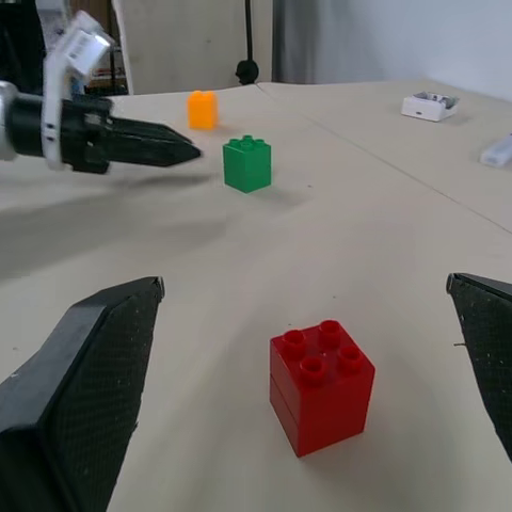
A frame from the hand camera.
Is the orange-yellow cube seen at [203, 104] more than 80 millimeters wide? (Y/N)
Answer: N
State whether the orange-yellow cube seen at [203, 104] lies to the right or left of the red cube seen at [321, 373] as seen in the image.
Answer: left
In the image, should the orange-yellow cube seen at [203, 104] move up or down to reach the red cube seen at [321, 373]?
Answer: down
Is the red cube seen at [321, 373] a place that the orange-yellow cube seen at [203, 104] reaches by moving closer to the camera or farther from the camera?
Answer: closer
